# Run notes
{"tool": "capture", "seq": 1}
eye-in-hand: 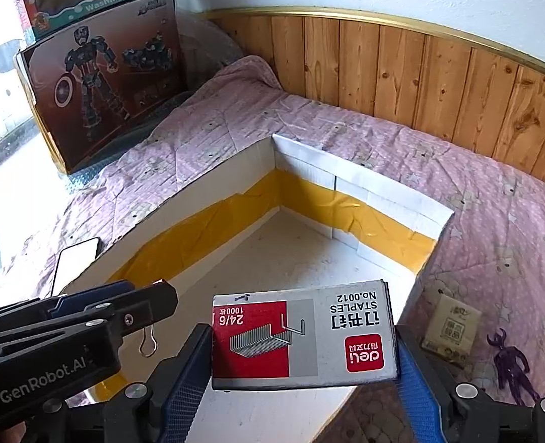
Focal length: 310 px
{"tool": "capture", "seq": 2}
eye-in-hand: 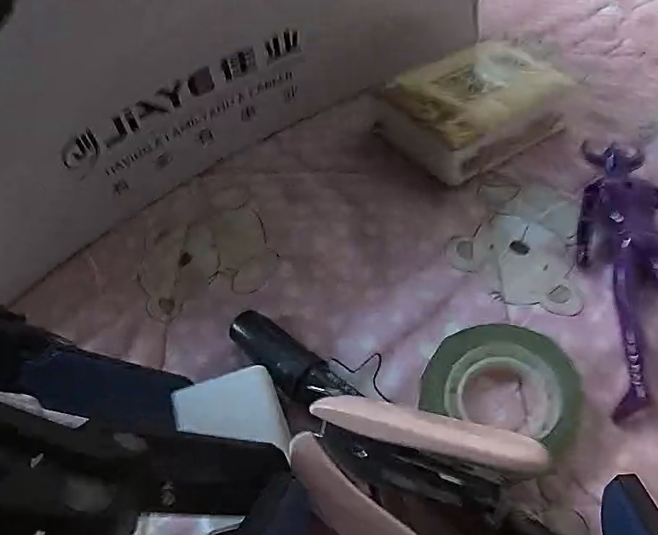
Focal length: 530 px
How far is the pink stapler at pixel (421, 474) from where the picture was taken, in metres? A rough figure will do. about 0.11 meters
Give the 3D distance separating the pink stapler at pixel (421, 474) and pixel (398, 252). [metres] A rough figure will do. about 0.09 meters
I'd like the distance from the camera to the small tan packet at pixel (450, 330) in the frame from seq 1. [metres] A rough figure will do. about 0.25 meters
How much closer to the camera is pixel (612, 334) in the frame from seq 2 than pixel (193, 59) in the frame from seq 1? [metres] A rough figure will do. 0.62 meters
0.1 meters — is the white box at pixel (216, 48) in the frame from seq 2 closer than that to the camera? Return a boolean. false
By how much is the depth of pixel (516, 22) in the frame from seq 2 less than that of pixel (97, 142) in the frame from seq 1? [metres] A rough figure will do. 0.39 meters
